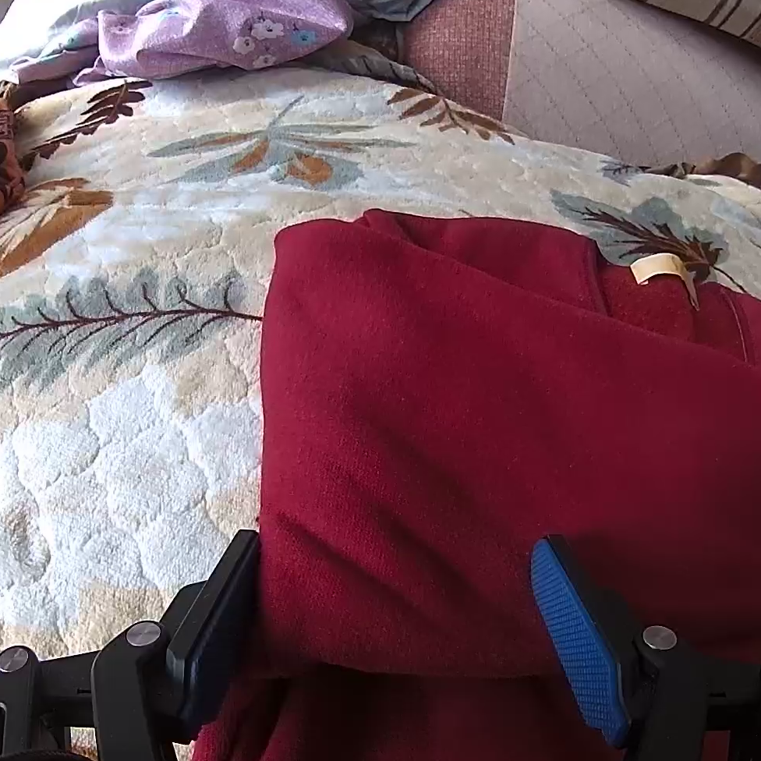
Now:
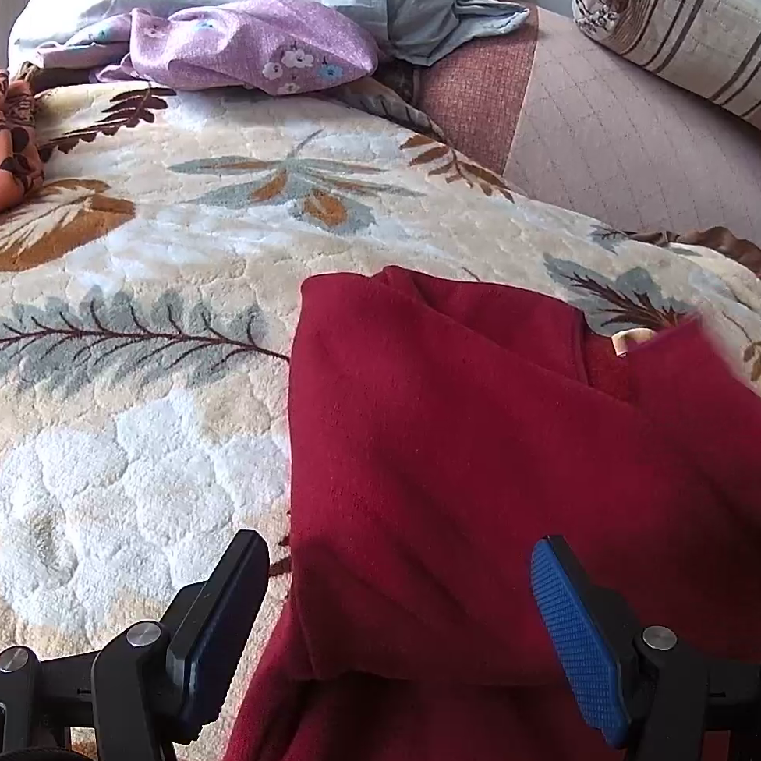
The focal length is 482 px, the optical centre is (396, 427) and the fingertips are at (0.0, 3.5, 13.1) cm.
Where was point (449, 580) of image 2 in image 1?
[447, 549]
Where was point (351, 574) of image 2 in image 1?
[322, 550]
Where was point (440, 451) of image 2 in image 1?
[431, 396]
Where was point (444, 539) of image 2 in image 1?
[439, 499]
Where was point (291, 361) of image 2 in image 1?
[264, 320]
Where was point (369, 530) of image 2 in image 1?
[344, 496]
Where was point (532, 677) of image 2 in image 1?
[541, 664]
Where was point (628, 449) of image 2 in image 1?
[658, 378]
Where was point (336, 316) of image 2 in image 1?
[307, 265]
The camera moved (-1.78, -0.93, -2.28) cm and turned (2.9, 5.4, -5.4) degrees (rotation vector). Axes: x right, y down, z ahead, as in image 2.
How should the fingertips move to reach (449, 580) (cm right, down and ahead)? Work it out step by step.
In image 1: (447, 549)
Lens distortion: small
With the camera's turn undone = (447, 549) rotated by (-2.9, -5.4, 5.4) degrees = (389, 577)
Shift in x = 389 - 449 = -60 px
Pixels from centre = 389 - 396 = -7 px
Depth = (focal length * move right - pixels from centre * move ahead) / shift = (482 * (-1.78) - (-7) * (-2.28)) / (-60) = (-857.96 - 15.96) / (-60) = -873.92 / (-60) = 14.6 cm
Right of the camera ~ 1.7 cm
Down from the camera ~ 4.8 cm
Offset = (right, down, depth) - fingertips = (1.7, 4.8, 14.6) - (0.0, 3.5, 13.1) = (1.7, 1.3, 1.5) cm
Would the fingertips close on that exact spot? maybe
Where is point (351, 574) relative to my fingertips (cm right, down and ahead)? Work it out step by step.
In image 1: (322, 550)
Lens distortion: small
With the camera's turn undone = (322, 550) rotated by (-2.9, -5.4, 5.4) degrees = (260, 569)
Shift in x = 260 - 351 = -91 px
Pixels from centre = 260 - 396 = -136 px
Depth = (focal length * move right - pixels from centre * move ahead) / shift = (482 * (-1.78) - (-136) * (-2.28)) / (-91) = (-857.96 - 310.08) / (-91) = -1168.04 / (-91) = 12.8 cm
Right of the camera ~ -1.3 cm
Down from the camera ~ 4.1 cm
Offset = (right, down, depth) - fingertips = (-1.3, 4.1, 12.8) - (0.0, 3.5, 13.1) = (-1.3, 0.6, -0.3) cm
Would the fingertips close on that exact spot? yes
